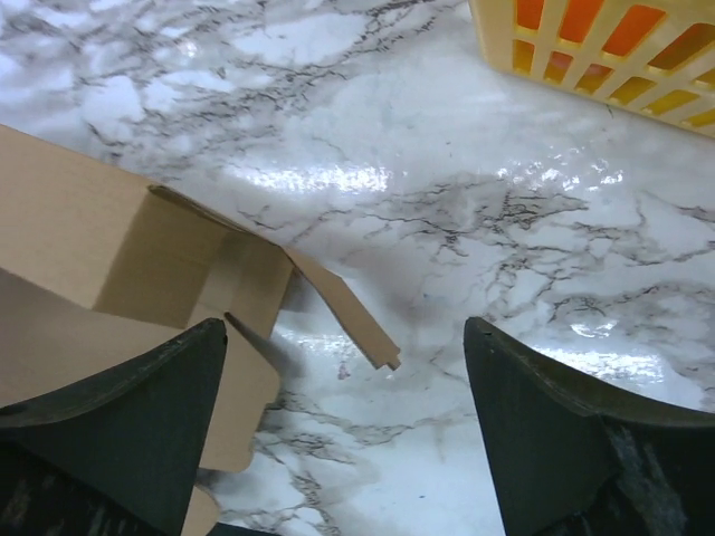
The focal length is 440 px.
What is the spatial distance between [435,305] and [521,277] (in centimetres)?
4.6

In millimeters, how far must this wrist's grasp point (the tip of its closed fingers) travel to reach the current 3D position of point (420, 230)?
99

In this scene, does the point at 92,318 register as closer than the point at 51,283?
No

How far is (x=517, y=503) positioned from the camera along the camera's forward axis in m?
0.100

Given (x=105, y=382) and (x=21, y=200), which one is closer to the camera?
(x=105, y=382)

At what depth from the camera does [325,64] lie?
0.233 metres

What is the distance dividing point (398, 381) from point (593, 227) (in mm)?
128

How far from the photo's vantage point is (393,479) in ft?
0.815

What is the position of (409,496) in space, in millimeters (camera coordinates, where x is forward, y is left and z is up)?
(247, -28, -128)

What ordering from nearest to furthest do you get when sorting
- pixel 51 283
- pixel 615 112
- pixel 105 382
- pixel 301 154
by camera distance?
1. pixel 105 382
2. pixel 51 283
3. pixel 615 112
4. pixel 301 154

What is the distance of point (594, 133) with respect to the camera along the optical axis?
0.209 metres

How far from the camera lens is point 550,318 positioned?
0.222 metres

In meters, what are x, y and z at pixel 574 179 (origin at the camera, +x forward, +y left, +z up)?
(0.213, -0.105, 0.044)

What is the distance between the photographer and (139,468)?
0.302ft

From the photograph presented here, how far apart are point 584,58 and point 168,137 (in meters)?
0.219

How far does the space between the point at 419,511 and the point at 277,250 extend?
0.167 meters

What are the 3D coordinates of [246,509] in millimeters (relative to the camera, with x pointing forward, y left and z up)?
(271, 71, -149)

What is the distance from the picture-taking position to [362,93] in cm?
23.1

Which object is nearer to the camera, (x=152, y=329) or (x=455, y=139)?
(x=455, y=139)

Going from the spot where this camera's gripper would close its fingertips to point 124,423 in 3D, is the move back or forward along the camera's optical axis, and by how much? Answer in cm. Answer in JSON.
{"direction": "back", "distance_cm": 6.2}

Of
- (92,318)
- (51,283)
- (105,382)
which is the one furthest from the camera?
(92,318)

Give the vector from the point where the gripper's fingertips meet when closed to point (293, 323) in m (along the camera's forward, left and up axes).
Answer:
(0.103, 0.032, -0.011)

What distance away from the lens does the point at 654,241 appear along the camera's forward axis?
208 millimetres

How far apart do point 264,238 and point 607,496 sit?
0.207 meters

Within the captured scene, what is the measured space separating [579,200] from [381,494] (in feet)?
0.631

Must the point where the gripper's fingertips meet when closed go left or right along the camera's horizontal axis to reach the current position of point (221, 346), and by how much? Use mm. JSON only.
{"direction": "left", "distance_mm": 41}

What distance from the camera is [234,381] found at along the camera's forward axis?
0.780 feet
